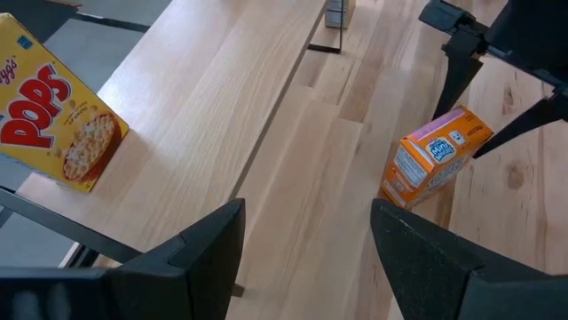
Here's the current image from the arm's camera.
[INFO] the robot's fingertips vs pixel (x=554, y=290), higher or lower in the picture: Higher.
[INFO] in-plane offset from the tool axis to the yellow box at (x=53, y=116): 18.1 centimetres left / 1.6 centimetres up.
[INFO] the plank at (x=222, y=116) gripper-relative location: 7.1 centimetres left / 0.4 centimetres up / 17.3 centimetres forward.
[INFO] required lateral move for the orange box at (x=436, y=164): Right.
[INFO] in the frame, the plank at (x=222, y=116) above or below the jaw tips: Above.
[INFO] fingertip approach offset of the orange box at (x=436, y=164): 13.7 centimetres.
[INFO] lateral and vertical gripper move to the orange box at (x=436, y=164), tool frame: 12.0 centimetres right / 3.2 centimetres down.
